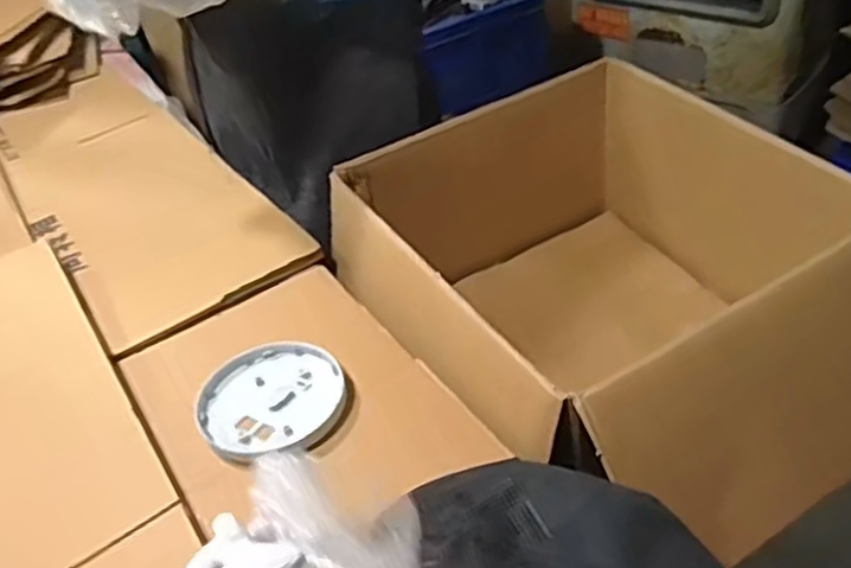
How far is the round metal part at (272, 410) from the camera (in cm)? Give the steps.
Endpoints: (195, 402), (350, 402)
True size ≈ 14.9 cm
Size in the image = 350 - 195 = 155 px
Focal length ≈ 770 px
Distance from the camera = focal length * true size / size in the image = 770 * 14.9 / 155 = 74.0 cm
